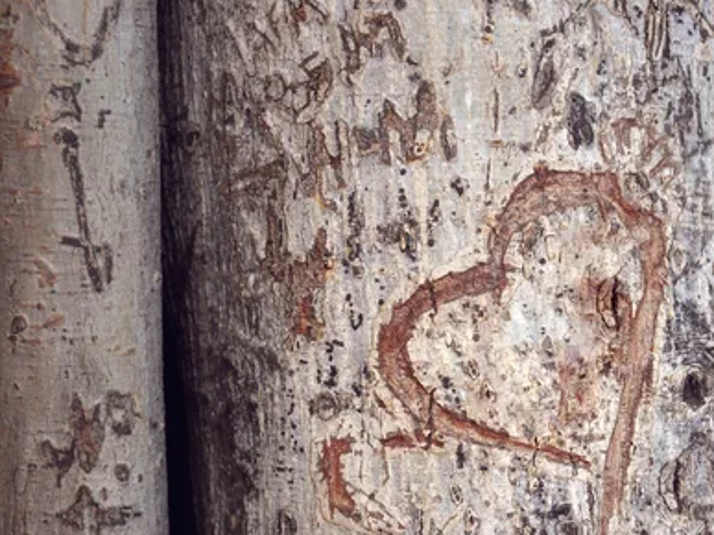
1. Could you estimate how far the carved heart is from the camera?
Options: 140.9 cm | 221.4 cm | 89.7 cm
89.7 cm
2. What width must the gripper clear to close on the carved heart?
Options: 8.3 cm | 12.0 cm
12.0 cm
